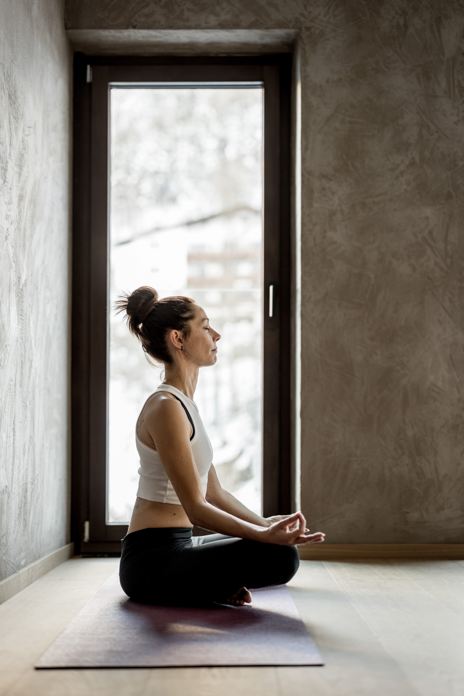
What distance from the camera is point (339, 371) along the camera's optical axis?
2.66 metres

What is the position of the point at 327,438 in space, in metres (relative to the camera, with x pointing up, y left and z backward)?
(-0.40, -0.42, -2.64)

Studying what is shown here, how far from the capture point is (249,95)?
2912mm

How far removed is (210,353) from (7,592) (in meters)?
1.01

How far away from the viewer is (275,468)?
9.22 ft

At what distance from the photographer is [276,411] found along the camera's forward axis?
2.82 m

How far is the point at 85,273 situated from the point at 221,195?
75 cm

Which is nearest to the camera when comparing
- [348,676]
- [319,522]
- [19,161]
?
[348,676]

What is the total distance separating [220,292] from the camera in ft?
9.36

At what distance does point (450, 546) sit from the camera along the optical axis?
259 cm

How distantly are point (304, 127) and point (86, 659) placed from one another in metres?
2.25

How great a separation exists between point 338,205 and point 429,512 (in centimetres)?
140

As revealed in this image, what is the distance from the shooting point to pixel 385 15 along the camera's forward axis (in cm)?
272

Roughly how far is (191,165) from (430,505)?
1.90 metres

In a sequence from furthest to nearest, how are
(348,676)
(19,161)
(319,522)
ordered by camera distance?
(319,522)
(19,161)
(348,676)

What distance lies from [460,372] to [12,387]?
1.87 m

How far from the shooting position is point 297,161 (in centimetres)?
277

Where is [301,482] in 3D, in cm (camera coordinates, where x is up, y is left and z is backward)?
(-58, -30, -262)

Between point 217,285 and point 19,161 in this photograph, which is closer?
point 19,161

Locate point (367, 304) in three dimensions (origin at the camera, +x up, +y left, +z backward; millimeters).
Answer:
(190, -601, -2676)

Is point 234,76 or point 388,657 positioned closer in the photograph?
point 388,657

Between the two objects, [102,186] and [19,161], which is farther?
[102,186]

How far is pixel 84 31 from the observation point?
275 cm
